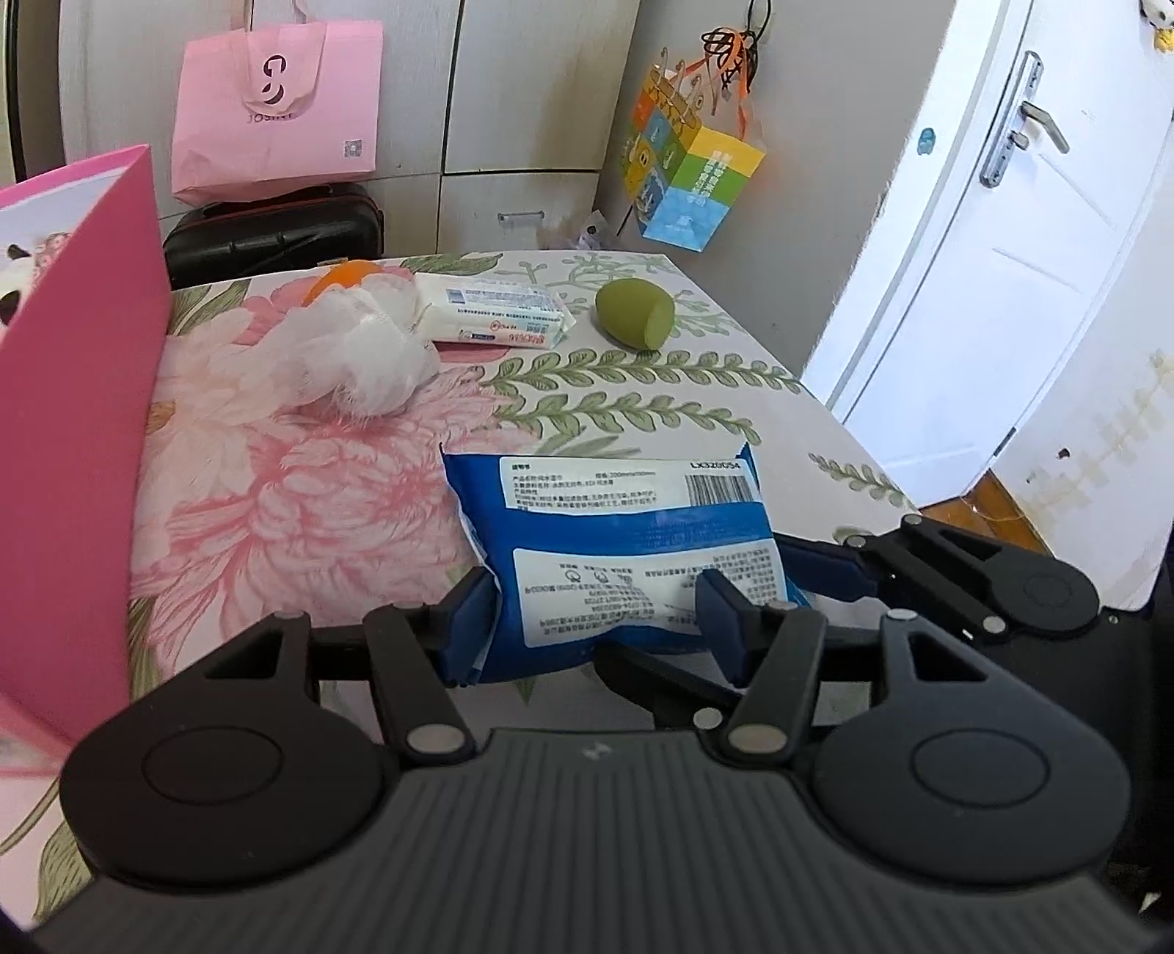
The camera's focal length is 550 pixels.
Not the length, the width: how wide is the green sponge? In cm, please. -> Around 4.9cm across.
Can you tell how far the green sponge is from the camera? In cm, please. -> It's roughly 30.2cm from the lens.
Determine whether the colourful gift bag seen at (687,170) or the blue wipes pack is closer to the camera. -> The blue wipes pack is nearer the lens.
